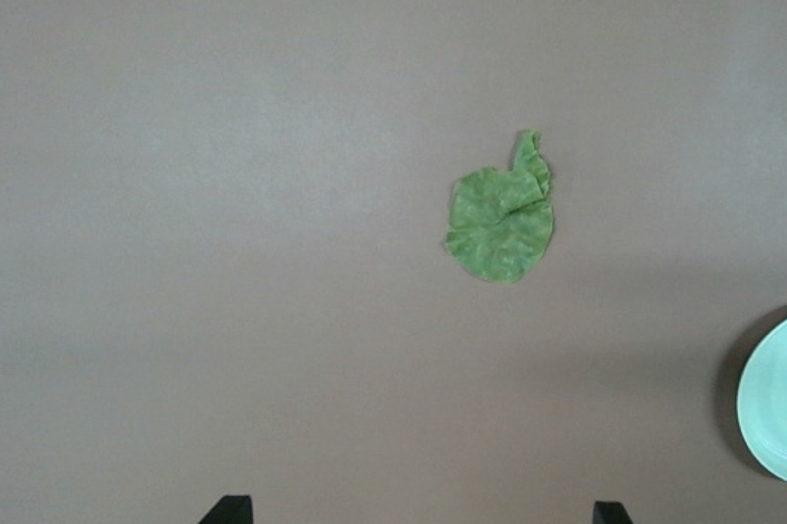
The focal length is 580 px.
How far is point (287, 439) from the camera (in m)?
0.63
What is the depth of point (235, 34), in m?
0.56
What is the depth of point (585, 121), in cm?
56.3
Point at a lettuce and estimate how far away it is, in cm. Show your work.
Pixel: (502, 224)
Edges: (451, 198), (553, 212)
Size in the image = √((553 - 451)² + (212 - 198)²) = 103 px
Physical size ≈ 10.2 cm
Distance from the camera = focal length · physical size / size in the image = 580 · 10.2 / 103 = 57.4 cm
